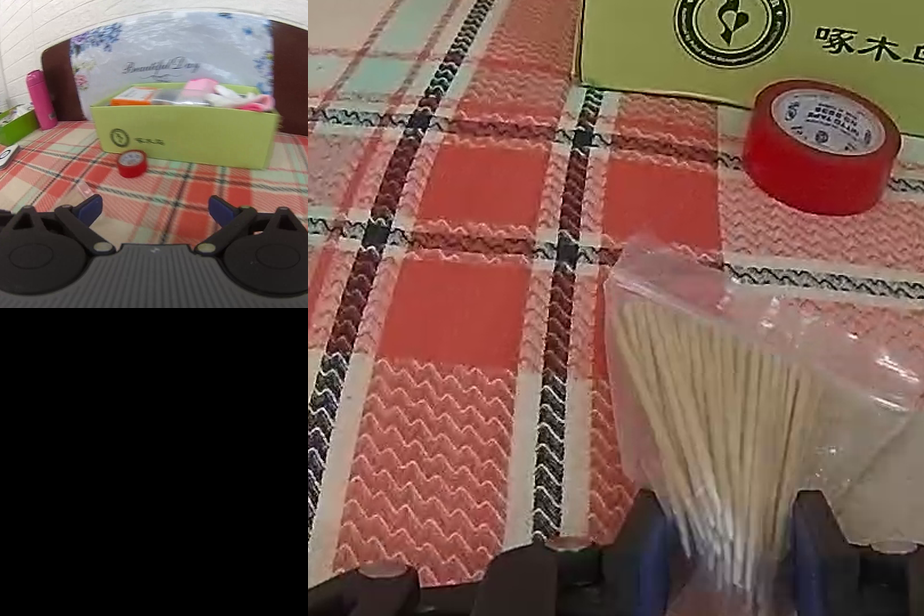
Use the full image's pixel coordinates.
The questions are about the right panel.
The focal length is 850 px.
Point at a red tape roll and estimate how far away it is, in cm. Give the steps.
Location: (821, 147)
Edge pixels: (747, 127), (892, 172)
Span in pixels = √((892 - 747)² + (172 - 127)²) = 152 px
Actual span ≈ 4.5 cm
Distance from the camera = focal length · actual span / span in pixels = 850 · 4.5 / 152 = 25.2 cm
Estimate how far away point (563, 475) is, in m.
0.170
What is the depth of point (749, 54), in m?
0.267
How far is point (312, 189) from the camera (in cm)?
21.2
